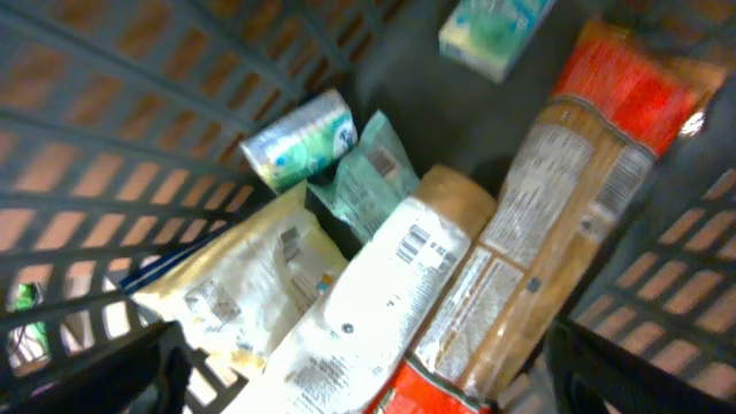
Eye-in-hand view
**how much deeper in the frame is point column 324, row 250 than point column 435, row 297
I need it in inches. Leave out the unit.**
2.0

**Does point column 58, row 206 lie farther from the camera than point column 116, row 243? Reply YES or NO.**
NO

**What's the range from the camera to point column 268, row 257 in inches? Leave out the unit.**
9.4

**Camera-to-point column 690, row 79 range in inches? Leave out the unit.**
8.9

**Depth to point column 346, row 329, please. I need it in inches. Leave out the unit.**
8.5

